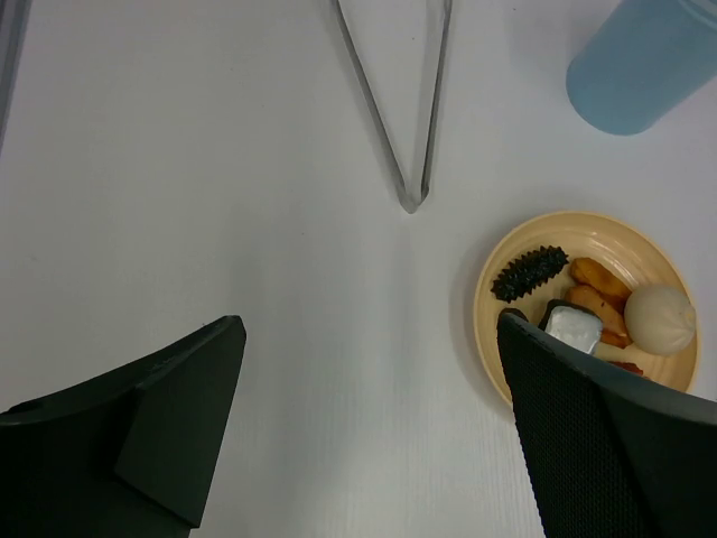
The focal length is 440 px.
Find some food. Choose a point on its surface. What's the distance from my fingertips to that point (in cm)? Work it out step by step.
Where the fingertips would meet: at (367, 326), depth ≈ 14.9 cm
Food: at (661, 318), depth ≈ 35.0 cm
Ahead = object depth − fingertip depth = 35.0 − 14.9 = 20.1 cm
Right of the fingertips ≈ 23.9 cm
Down from the fingertips ≈ 2.0 cm
Straight-line distance = √(ahead² + right² + down²) = √(20.1² + 23.9² + 2.0²) = 31.3 cm
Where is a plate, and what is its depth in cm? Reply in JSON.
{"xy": [601, 238], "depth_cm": 40.0}
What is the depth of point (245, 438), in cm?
34.9
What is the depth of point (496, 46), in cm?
45.5
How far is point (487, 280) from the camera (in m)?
0.381
